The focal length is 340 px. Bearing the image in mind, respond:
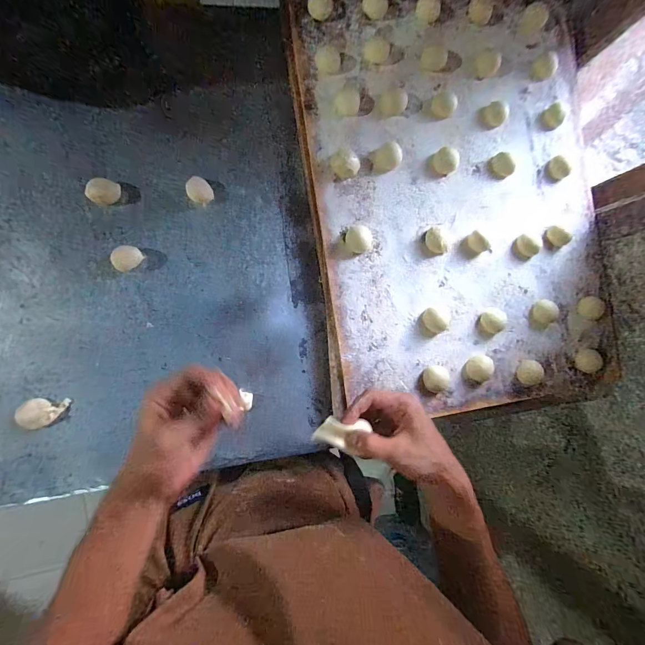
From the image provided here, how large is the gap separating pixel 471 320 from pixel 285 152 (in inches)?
14.12

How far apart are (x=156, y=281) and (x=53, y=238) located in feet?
0.435

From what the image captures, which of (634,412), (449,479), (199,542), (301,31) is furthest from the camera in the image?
(634,412)

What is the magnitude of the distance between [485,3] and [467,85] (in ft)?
0.415

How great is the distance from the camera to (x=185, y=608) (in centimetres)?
28.9

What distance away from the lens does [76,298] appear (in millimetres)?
417

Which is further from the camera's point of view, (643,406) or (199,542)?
(643,406)

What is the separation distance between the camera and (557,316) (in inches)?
19.73

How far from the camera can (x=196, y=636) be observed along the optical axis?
0.264m

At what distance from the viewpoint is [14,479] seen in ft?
1.317

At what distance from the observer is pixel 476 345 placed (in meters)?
0.485

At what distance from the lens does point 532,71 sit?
1.721ft

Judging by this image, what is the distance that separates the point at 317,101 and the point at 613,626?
758mm

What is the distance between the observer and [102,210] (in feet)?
1.418

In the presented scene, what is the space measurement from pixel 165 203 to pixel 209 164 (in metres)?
0.082

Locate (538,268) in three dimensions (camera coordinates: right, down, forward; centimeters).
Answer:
(32.5, -8.2, 50.7)

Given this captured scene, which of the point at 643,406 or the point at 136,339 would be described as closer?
the point at 136,339

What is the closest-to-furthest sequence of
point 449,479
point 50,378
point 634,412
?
point 449,479, point 50,378, point 634,412

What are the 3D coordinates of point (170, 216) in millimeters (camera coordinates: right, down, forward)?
(-203, -141, 449)

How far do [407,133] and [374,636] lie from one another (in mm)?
561

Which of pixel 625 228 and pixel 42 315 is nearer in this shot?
pixel 42 315

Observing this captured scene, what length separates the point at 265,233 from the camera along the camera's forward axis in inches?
18.38

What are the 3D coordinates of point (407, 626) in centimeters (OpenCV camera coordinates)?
(6.3, 22.6, 25.0)
